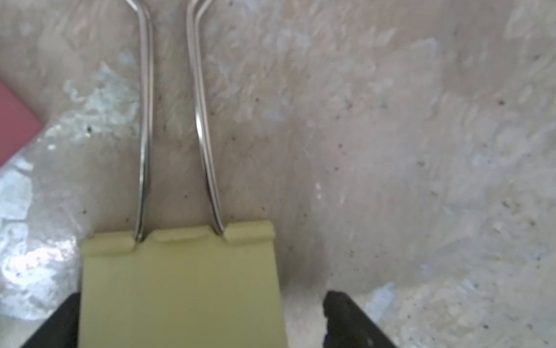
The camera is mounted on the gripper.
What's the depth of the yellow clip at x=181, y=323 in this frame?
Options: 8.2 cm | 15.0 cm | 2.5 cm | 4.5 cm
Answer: 8.2 cm
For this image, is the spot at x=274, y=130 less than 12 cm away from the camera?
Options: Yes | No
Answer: Yes
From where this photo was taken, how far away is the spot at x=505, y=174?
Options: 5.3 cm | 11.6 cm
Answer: 11.6 cm
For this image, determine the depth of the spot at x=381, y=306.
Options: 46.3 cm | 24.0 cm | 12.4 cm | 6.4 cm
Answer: 12.4 cm
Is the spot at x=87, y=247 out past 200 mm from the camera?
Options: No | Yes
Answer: No
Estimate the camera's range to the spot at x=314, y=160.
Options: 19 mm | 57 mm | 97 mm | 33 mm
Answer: 97 mm
